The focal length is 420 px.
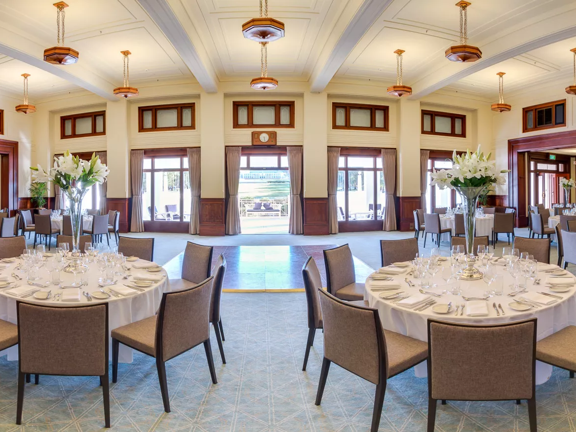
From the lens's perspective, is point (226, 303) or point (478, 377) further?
point (226, 303)

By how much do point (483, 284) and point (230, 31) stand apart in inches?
286

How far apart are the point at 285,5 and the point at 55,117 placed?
9393mm

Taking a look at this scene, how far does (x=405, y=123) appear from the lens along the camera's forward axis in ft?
41.6

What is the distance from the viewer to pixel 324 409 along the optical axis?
2657 mm

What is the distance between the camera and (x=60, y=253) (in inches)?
147

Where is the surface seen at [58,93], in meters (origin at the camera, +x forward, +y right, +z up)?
(12.22, -6.90, 3.69)

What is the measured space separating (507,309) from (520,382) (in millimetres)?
506

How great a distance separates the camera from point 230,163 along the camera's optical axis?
11918mm

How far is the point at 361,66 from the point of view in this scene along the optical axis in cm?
1063

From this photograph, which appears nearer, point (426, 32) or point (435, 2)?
point (435, 2)

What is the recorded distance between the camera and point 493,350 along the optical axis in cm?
202

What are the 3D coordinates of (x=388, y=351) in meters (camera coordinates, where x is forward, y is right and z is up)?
(2.44, 0.57, -0.78)

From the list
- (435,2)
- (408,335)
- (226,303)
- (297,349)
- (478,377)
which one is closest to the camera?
(478,377)

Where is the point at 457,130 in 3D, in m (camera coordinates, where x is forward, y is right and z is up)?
(13.96, 5.47, 2.79)

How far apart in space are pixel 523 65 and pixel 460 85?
1818 millimetres

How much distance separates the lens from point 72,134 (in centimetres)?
1286

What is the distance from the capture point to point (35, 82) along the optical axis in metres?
11.2

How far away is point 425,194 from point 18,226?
11.5 meters

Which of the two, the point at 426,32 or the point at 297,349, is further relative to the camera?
the point at 426,32

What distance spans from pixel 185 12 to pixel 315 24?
2.51m

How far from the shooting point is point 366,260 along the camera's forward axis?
791 cm

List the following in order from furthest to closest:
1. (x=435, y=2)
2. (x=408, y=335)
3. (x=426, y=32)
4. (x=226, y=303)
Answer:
(x=426, y=32) → (x=435, y=2) → (x=226, y=303) → (x=408, y=335)
